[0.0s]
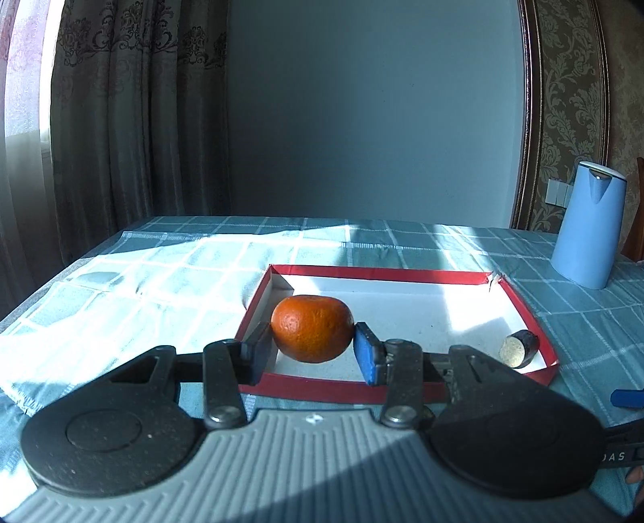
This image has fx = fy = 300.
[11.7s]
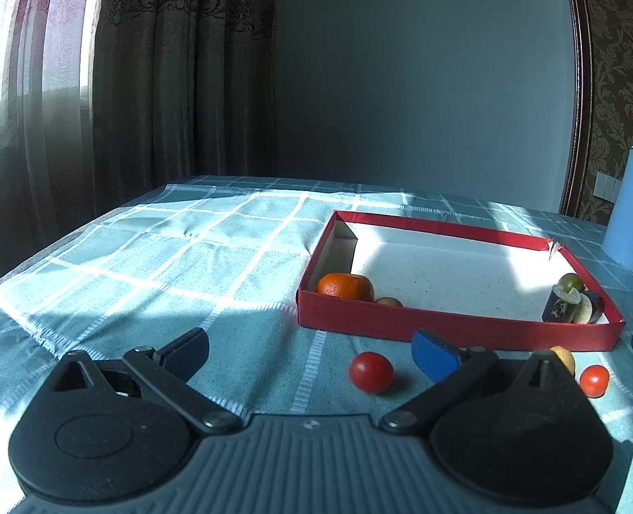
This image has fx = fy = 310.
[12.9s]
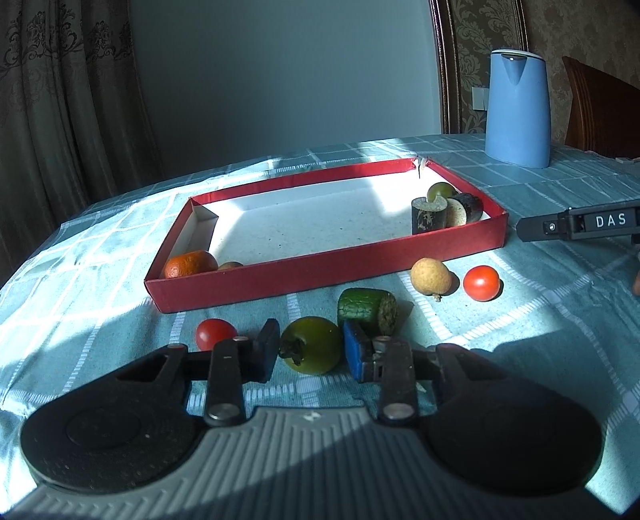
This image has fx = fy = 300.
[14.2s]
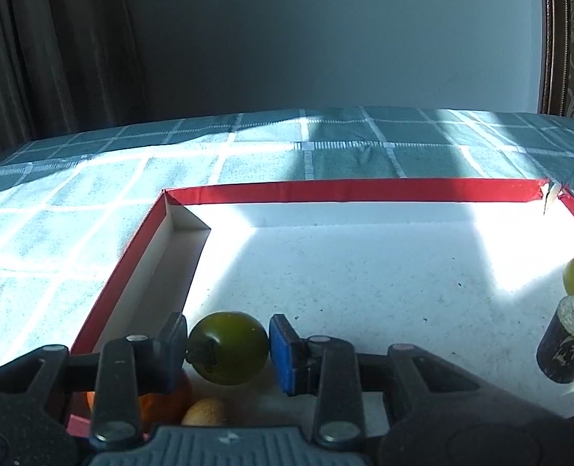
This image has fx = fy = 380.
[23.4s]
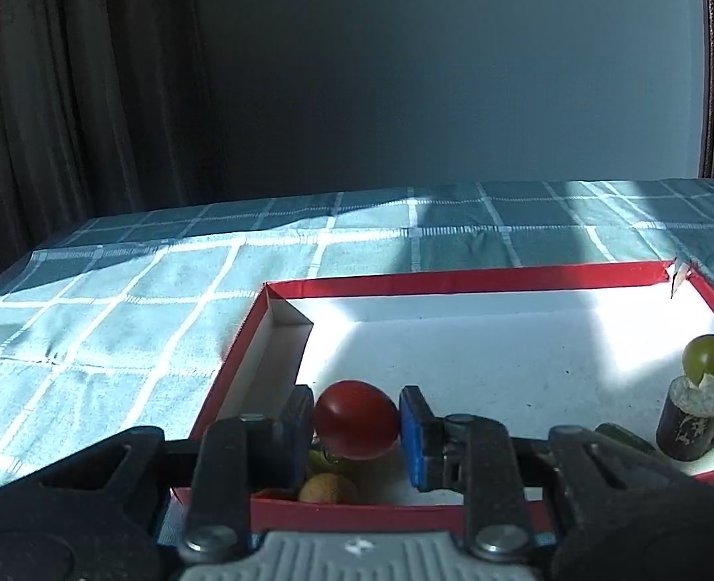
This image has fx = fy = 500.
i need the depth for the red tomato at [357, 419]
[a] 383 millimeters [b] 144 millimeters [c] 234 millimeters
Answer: b
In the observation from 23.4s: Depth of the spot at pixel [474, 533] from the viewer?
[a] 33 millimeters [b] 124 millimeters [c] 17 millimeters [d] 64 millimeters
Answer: d
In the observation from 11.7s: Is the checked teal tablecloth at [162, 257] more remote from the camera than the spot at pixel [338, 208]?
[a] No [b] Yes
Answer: a
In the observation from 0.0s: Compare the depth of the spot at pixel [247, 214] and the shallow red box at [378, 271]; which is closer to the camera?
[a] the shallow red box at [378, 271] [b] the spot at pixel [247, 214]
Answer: a
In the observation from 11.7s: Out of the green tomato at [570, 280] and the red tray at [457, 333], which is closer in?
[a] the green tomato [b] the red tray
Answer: b
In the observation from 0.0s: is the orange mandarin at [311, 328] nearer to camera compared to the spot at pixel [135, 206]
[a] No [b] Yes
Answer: b
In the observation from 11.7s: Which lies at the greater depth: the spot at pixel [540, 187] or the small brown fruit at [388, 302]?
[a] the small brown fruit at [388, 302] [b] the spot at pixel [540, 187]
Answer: b
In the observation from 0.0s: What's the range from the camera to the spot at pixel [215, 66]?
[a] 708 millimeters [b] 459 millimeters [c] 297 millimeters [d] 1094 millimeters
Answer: d
